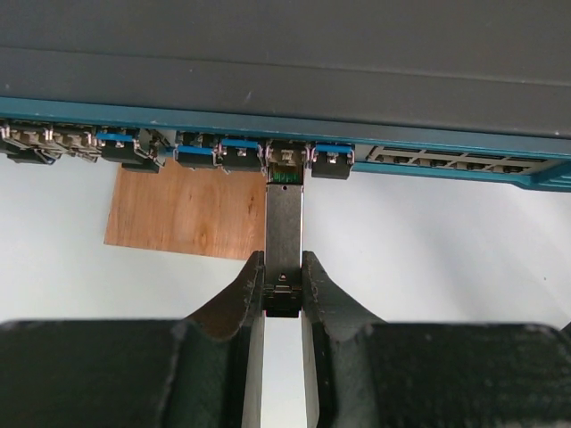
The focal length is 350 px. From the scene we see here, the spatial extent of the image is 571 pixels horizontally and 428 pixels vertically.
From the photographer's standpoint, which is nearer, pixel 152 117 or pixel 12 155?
pixel 152 117

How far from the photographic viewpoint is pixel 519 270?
403 mm

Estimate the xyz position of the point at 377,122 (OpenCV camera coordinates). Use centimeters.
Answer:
(2.6, -2.7, 10.0)

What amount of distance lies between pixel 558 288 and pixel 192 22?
47.6 cm

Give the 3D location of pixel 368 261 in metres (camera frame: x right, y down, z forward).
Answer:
(0.093, 0.052, 0.401)

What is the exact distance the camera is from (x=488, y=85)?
101 millimetres

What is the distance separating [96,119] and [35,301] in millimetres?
388

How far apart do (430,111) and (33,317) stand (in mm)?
459

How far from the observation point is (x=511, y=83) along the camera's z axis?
101 mm

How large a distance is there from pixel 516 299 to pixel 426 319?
0.355ft

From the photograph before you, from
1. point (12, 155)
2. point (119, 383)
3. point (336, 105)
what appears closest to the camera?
point (119, 383)

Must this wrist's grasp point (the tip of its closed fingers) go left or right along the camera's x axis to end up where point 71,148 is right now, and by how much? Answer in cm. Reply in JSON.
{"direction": "left", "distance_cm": 7.3}

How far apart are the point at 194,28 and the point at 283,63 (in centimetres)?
2.9

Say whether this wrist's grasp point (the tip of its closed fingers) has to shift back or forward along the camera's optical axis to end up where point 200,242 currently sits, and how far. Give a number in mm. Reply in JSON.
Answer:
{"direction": "forward", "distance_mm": 240}

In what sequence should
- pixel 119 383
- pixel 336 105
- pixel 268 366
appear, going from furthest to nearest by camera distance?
pixel 268 366, pixel 336 105, pixel 119 383

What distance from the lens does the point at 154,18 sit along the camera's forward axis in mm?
104

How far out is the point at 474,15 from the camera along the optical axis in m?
0.10

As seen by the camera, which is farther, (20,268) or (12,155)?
(20,268)

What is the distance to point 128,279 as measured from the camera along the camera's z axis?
1.291ft

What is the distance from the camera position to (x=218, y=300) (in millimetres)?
92

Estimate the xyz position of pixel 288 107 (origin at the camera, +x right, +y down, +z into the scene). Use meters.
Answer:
(0.000, -0.032, 0.101)

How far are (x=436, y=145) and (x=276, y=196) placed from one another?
5.7 centimetres

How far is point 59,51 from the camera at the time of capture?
10.5 centimetres

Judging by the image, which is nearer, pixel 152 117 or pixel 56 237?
pixel 152 117

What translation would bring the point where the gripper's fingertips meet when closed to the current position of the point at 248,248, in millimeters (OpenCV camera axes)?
(-43, 18, 241)

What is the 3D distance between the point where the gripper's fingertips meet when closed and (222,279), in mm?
262

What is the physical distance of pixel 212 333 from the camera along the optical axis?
6.9 cm
